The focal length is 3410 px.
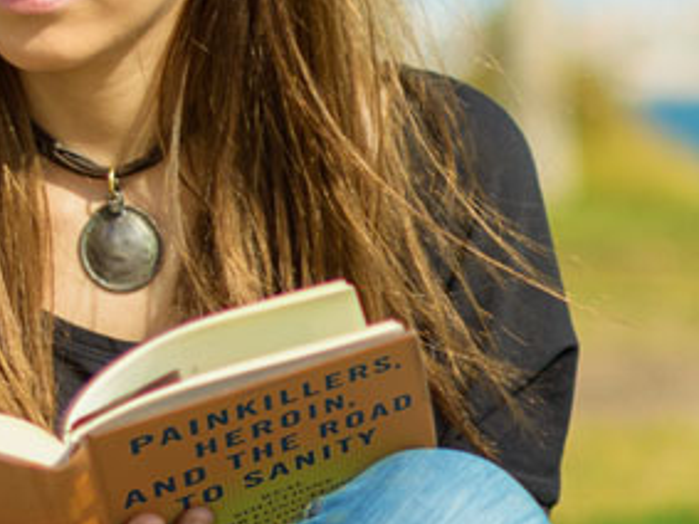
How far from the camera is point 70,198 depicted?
277cm

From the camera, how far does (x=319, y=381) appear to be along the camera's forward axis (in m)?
2.38

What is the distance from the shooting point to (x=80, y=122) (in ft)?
9.02

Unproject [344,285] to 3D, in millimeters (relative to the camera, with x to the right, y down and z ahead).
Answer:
(-5, 16, 2365)

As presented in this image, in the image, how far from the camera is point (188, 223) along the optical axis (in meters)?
2.74

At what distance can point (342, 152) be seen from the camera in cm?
268

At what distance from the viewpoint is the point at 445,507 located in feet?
7.91

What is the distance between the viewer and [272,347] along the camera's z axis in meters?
2.35

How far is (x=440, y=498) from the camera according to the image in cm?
242

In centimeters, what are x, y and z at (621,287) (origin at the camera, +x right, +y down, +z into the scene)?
(104, 10, 1330)

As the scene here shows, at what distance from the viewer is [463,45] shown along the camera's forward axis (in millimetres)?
3466
